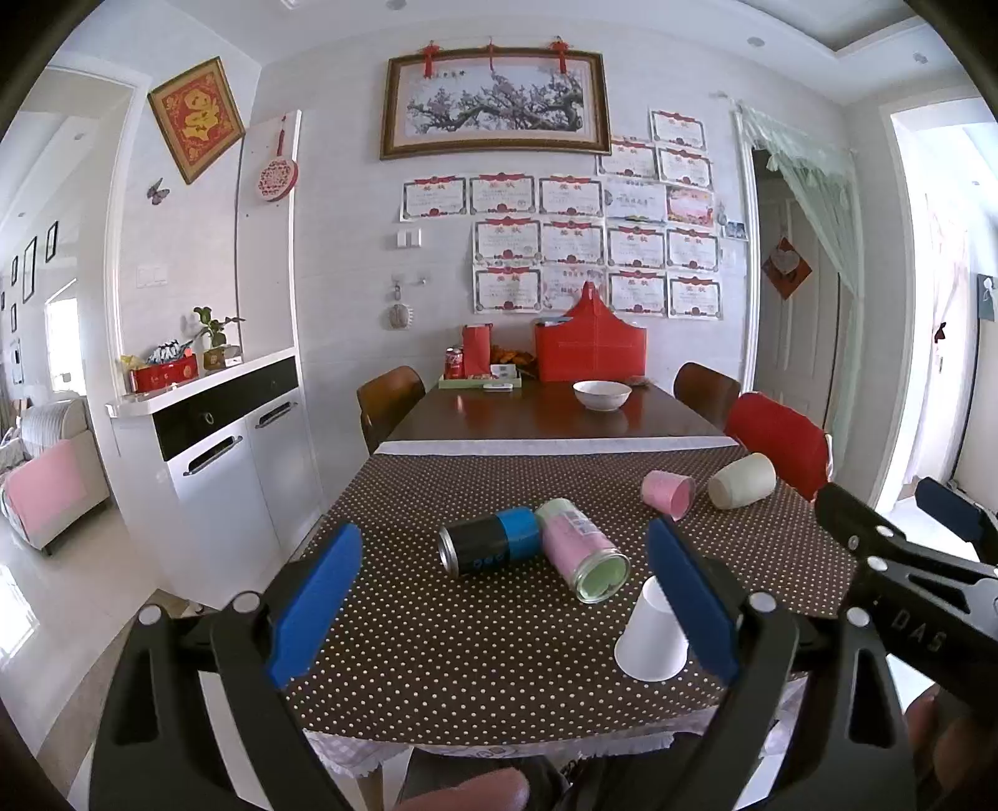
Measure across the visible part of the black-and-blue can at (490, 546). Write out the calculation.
True size ≈ 6.4 cm
Endpoints: (483, 517), (496, 569)
Apparent size = √((496 - 483)² + (569 - 517)²) = 54 px
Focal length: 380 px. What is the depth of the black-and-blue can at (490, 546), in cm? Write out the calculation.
Depth = focal length × true size / apparent size = 380 × 6.4 / 54 = 45.0 cm
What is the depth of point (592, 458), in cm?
75.9
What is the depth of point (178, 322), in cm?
111.8
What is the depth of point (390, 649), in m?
0.322
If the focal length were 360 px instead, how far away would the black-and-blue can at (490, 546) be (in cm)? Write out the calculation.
Depth = focal length × true size / apparent size = 360 × 6.4 / 54 = 42.7 cm
